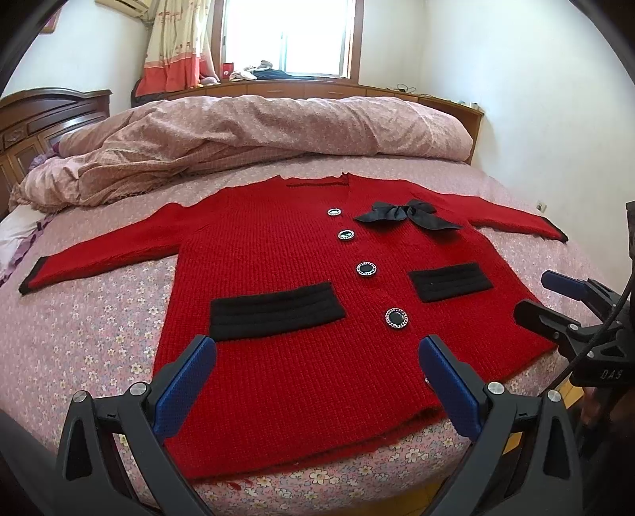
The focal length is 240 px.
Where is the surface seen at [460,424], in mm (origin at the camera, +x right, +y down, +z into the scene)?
(50, 55, 61)

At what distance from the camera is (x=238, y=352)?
0.593ft

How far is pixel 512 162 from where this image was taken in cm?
127.8

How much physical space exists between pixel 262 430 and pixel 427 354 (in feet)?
0.39

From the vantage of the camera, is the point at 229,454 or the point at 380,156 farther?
the point at 380,156

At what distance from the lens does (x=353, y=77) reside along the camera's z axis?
206.7 cm

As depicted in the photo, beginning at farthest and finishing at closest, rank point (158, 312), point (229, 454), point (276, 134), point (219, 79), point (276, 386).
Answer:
point (219, 79) > point (276, 134) > point (158, 312) > point (276, 386) > point (229, 454)

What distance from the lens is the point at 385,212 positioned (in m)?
0.37

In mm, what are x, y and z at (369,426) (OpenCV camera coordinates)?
(35, 109, 138)

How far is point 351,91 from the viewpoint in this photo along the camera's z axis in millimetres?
1870

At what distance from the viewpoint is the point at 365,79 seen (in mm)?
2078

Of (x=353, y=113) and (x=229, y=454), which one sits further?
(x=353, y=113)

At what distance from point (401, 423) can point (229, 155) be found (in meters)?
0.60

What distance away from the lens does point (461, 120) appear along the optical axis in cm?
158.2

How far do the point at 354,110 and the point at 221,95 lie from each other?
1.83 metres

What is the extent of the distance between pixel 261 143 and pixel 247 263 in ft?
1.25

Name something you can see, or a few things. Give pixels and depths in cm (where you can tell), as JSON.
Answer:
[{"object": "bed", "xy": [99, 337]}, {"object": "red cardigan", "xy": [298, 278], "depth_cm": 25.0}, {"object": "rumpled quilt", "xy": [258, 134], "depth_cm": 49.9}, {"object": "buttons", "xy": [395, 317], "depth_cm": 20.8}, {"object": "black bow", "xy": [411, 214], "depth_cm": 37.0}]

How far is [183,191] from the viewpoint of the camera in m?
0.45
